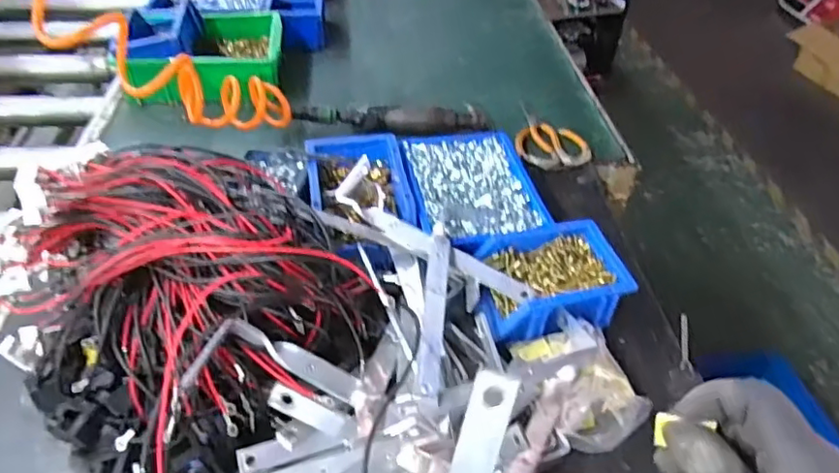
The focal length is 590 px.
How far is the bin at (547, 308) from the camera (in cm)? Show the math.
Opposite edges: (479, 307), (636, 282)
Physical size across the line of sight ~ 16.9 cm
Size in the image = sqrt((636 - 479)**2 + (307 - 282)**2) = 159 px
Depth = focal length * physical size / size in the image = 590 * 16.9 / 159 = 62.7 cm
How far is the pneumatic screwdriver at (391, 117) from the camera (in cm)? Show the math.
Opposite edges: (295, 119), (485, 116)
Physical size across the line of sight ~ 28.4 cm
Size in the image = sqrt((485 - 295)**2 + (119 - 116)**2) = 190 px
Depth = focal length * physical size / size in the image = 590 * 28.4 / 190 = 88.2 cm
